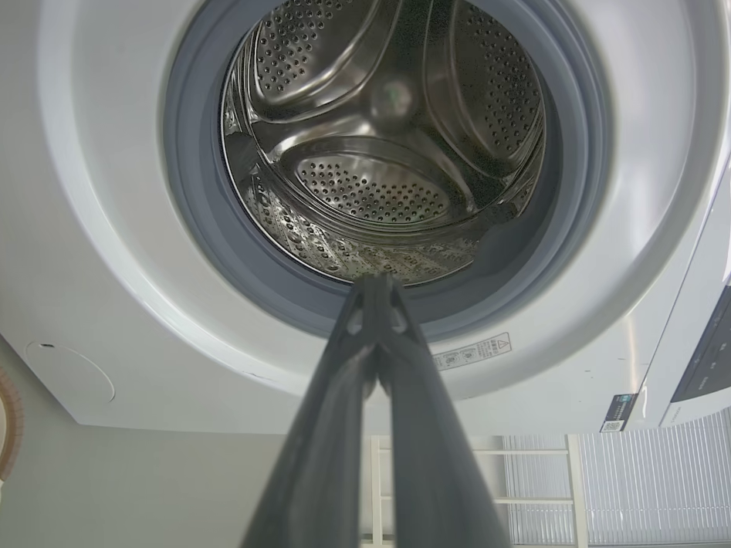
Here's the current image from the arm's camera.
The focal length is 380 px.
Tell me the distance between the camera and point [35, 306]. No need to be exact. Say it as you would aloud. Answer: forty centimetres
Point [124, 202] or point [342, 59]: which one is nearer the camera? Answer: point [124, 202]
I want the one farther from the camera, point [215, 290] or point [521, 96]. Answer: point [521, 96]
How far off is point [50, 407] from whoever took this picture? No need to be exact. Say it as you would aloud. Answer: fifty-two centimetres
What depth does the camera see point [52, 177] at? No need to be exact. Say it as you would aloud. Answer: thirty-one centimetres
Measure the straight-line distance from point [50, 407] to point [124, 202]. No need to be exact. Say it as you would aloud. Answer: thirty-eight centimetres
Calculate the distance from point [35, 306] to point [342, 59]. No need to be exact. Say it as you would aloud. Answer: fifty-two centimetres
